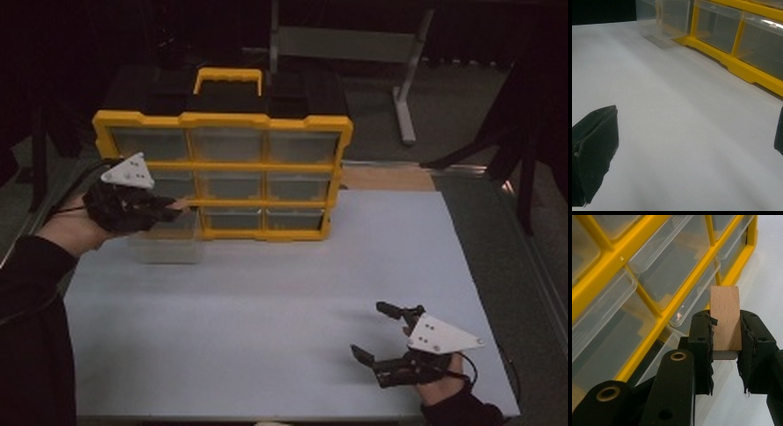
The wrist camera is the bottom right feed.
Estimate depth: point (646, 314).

200mm.

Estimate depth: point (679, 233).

191mm.

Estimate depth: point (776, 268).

345mm.

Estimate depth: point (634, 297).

178mm.

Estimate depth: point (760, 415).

244mm.

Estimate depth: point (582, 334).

137mm.

